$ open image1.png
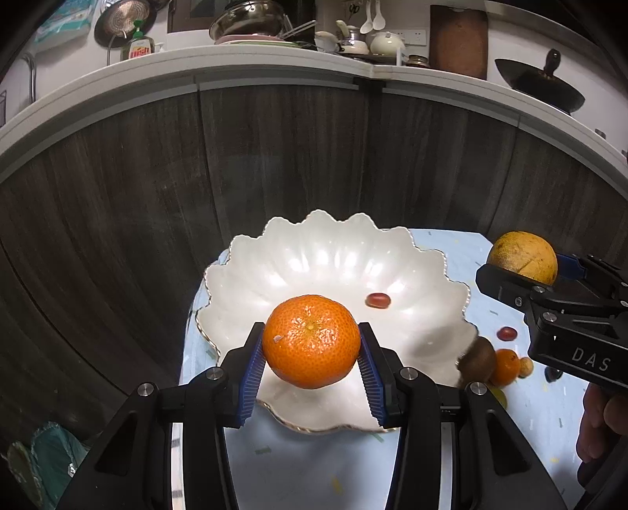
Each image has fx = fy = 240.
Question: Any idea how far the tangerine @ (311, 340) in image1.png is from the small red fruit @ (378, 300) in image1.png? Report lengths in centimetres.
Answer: 20.8 cm

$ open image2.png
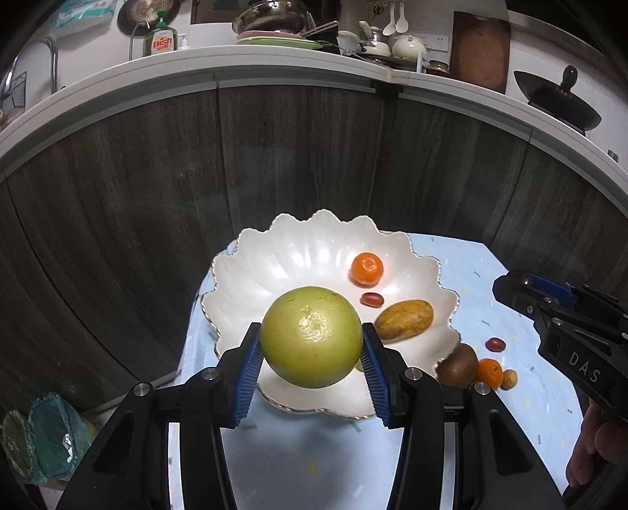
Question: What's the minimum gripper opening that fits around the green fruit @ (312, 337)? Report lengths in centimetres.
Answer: 4.3 cm

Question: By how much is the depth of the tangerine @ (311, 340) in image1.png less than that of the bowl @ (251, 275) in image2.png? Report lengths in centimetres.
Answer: 21.2 cm

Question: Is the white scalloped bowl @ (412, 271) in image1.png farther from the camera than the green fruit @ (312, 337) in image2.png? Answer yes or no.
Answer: yes

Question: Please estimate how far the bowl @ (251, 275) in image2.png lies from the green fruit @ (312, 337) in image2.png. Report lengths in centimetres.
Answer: 22.9 cm

